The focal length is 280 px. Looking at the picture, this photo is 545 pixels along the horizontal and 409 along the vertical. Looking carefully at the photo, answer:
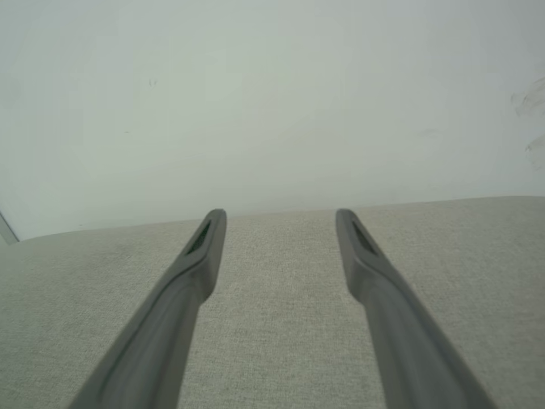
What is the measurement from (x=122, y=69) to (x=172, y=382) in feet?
2.244

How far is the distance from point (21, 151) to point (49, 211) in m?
0.182

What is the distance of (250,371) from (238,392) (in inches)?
0.70

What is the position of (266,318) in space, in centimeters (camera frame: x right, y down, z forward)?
(-0.6, 10.9, 26.6)

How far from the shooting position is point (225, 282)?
1.063 ft

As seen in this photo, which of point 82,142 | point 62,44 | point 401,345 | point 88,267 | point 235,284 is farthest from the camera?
point 82,142

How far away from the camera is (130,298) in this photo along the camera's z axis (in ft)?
1.080

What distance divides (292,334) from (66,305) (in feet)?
0.934

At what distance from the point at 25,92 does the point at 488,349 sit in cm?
95.0

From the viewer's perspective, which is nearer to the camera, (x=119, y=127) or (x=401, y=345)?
(x=401, y=345)

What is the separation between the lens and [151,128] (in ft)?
2.087

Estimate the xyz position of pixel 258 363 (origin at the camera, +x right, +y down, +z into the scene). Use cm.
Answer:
(-1.2, 13.0, 22.7)

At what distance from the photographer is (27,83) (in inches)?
24.95

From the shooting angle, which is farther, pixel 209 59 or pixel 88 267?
pixel 209 59

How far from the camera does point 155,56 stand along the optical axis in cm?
56.3

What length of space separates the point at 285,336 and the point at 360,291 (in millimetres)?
186

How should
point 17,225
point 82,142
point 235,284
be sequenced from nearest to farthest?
point 235,284 < point 82,142 < point 17,225

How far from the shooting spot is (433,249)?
31.7 centimetres

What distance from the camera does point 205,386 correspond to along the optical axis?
0.218 metres

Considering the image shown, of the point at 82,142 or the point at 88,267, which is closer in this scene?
the point at 88,267

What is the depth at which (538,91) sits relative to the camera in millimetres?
486

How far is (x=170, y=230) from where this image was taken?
19.59 inches

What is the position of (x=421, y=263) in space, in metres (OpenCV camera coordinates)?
(0.161, 0.064, 0.298)
